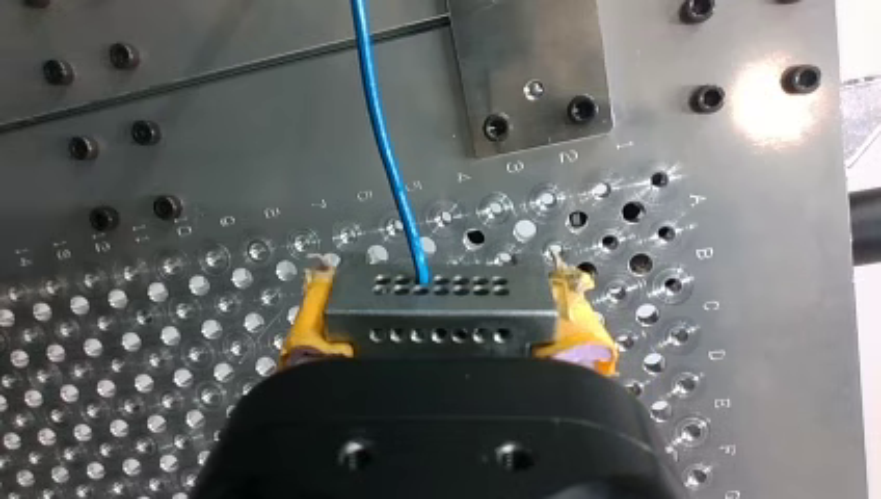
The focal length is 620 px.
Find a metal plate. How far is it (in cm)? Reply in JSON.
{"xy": [530, 57], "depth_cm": 23.9}
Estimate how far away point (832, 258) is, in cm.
24.5
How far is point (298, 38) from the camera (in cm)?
24.1
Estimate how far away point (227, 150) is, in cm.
25.4
